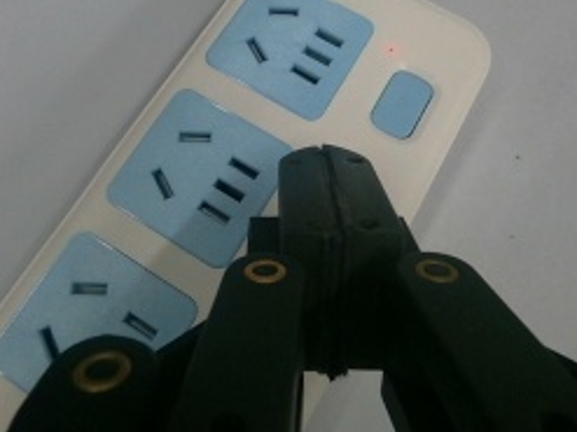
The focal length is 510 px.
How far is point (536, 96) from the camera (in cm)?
16.2
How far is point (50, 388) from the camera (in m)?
0.053
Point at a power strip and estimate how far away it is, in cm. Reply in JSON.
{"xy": [330, 61], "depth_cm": 13.2}
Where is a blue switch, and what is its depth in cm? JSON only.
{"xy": [405, 99], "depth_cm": 12.9}
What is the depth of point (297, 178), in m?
0.091
